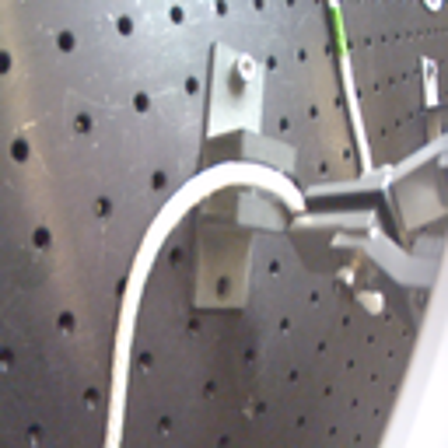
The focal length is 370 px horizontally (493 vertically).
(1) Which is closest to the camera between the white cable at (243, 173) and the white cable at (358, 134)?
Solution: the white cable at (243, 173)
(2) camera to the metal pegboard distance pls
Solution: 12.5 cm
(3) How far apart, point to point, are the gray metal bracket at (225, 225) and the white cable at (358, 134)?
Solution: 11.8 cm
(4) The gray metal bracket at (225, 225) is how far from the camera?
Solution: 13.8 cm
